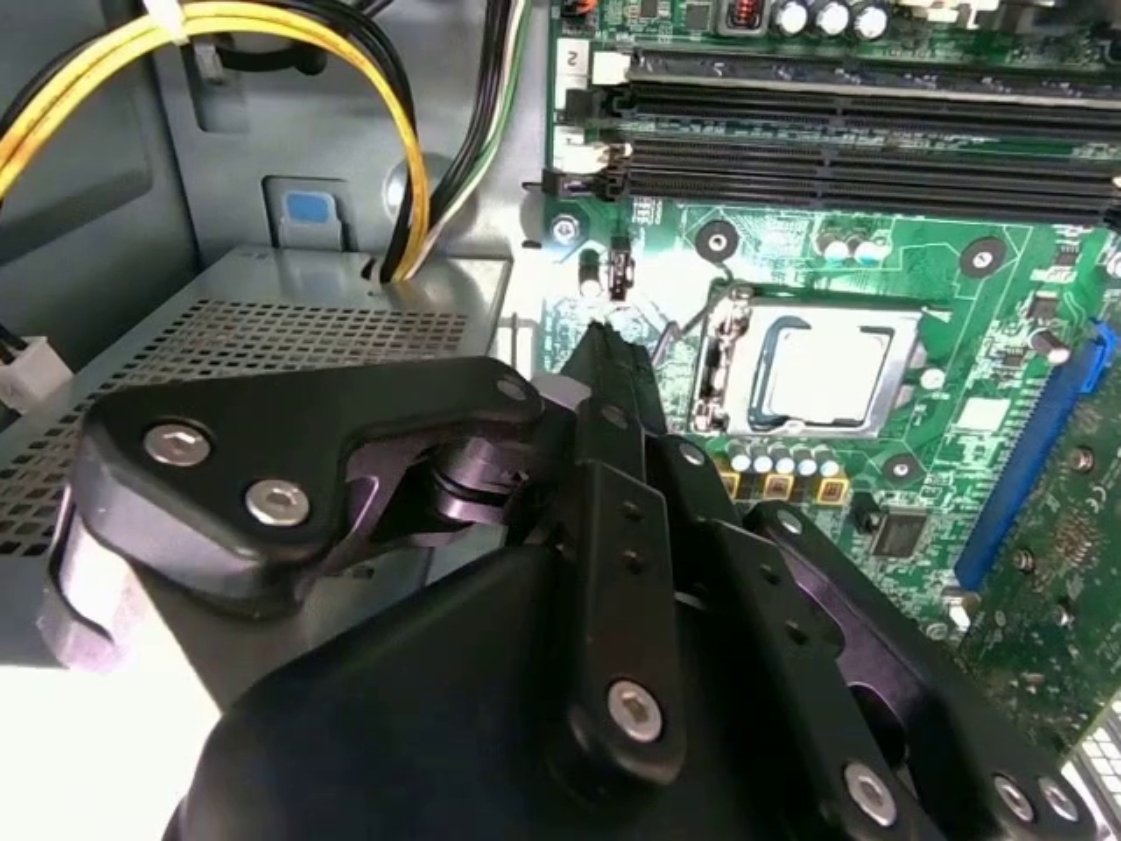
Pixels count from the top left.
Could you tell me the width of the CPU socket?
6.1 centimeters
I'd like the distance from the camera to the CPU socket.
21.1 centimeters
